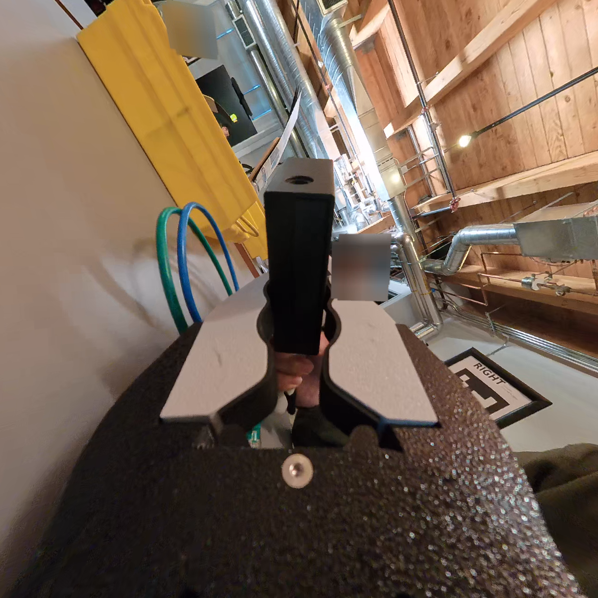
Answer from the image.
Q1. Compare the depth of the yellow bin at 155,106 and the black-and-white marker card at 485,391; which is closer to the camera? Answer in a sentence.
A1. Of the yellow bin at 155,106 and the black-and-white marker card at 485,391, the shallower in depth is the yellow bin.

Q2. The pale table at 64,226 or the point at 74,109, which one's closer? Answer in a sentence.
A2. Looking at the point at 74,109 and the pale table at 64,226, what sits nearer the lens is the pale table at 64,226.

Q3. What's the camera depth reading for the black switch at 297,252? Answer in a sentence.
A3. From where the picture was taken, the black switch at 297,252 is about 4.0 inches away.

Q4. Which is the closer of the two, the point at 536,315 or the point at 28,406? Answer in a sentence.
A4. The point at 536,315 and the point at 28,406 differ in depth, and the closer of them is the point at 28,406.

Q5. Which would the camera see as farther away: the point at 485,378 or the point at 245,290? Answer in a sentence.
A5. Between the point at 245,290 and the point at 485,378, the one that lies farther from the camera is the point at 485,378.

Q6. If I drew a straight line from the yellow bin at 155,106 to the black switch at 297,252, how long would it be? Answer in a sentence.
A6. The estimated distance from the black switch at 297,252 to the yellow bin at 155,106 is 14.2 inches.

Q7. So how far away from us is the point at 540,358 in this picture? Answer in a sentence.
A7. Along the camera's viewing axis, the point at 540,358 is 112.1 inches out.

